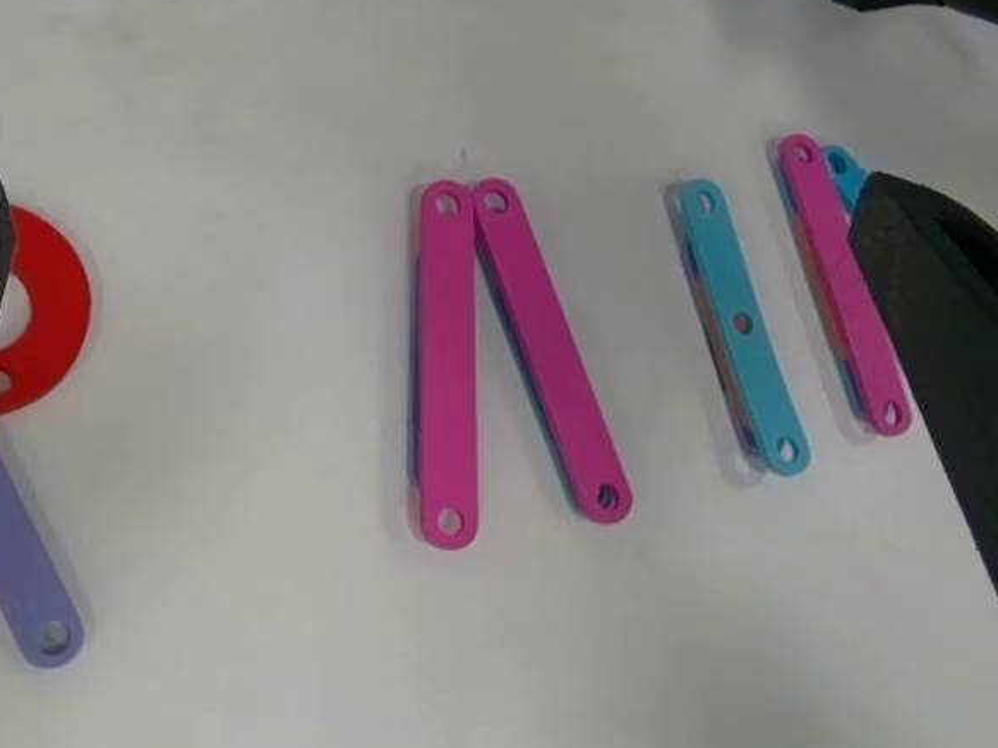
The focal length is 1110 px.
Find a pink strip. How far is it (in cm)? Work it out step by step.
Location: (553, 364)
Endpoints: (484, 180), (612, 523)
Span in the image = √((612 − 484)² + (523 − 180)²) = 366 px
Physical span ≈ 13.0 cm
Distance = focal length × physical span ÷ span in the image = 1110 × 13.0 ÷ 366 = 39.4 cm
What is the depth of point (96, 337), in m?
0.353
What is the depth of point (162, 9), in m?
0.401
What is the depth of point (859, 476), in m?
0.428
